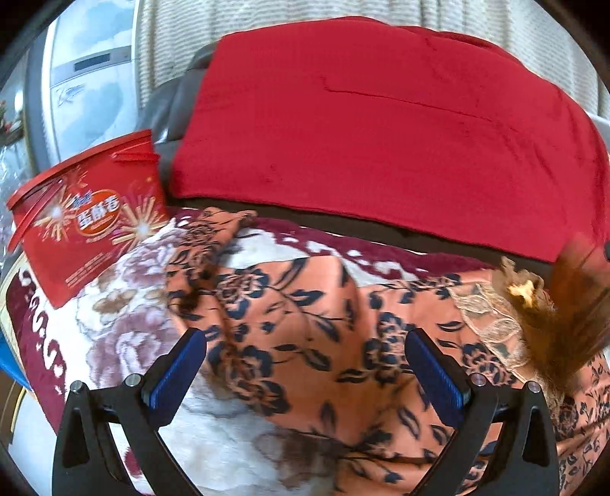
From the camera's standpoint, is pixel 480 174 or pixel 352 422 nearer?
pixel 352 422

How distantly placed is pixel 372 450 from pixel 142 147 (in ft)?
1.66

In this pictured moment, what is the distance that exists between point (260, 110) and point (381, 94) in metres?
0.24

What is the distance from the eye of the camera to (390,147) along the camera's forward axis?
1.138ft

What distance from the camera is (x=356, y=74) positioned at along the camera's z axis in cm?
35.0

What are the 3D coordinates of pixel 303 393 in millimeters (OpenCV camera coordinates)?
(-1, 95, 150)

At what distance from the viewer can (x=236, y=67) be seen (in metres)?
0.41

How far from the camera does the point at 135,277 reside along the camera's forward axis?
26.3 cm

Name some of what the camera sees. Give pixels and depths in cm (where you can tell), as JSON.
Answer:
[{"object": "red cloth", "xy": [381, 122], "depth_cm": 34.7}, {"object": "red snack bag", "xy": [88, 217]}]

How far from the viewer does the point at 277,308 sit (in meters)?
0.21

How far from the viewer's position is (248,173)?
16.13 inches

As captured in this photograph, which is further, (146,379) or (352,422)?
(352,422)

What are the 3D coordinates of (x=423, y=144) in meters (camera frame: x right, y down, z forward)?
(0.207, -0.203, 0.330)

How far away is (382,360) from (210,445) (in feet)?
0.53

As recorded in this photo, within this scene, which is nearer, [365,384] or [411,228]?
[365,384]

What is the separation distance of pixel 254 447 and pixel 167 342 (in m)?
0.13

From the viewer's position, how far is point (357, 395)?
0.523 ft

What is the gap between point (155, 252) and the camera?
310 millimetres
